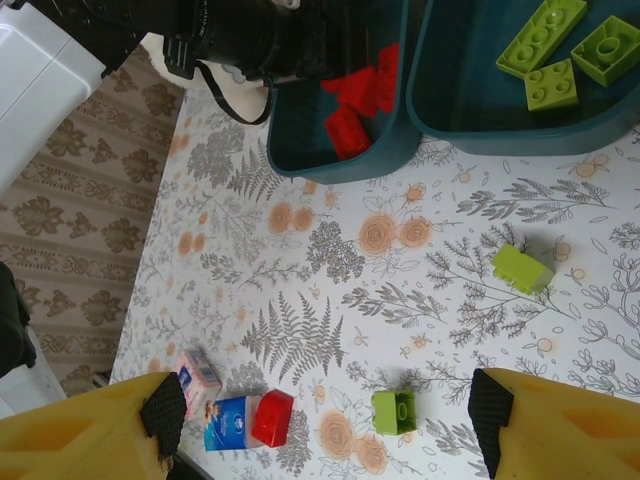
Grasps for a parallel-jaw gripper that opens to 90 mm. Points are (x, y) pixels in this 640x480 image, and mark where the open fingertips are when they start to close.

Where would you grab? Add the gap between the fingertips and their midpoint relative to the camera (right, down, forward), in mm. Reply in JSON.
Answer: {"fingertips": [[504, 297], [544, 248]], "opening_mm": 45, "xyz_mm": [147, 25, 284]}

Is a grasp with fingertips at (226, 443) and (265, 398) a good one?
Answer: No

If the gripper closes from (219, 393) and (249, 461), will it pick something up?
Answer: Yes

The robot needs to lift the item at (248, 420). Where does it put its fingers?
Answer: [[249, 386], [253, 458]]

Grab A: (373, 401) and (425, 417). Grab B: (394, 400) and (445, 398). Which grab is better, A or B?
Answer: A

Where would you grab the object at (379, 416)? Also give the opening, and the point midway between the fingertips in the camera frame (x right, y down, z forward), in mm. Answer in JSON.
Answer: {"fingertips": [[378, 387], [419, 440]], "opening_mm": 53, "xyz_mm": [63, 144, 322]}

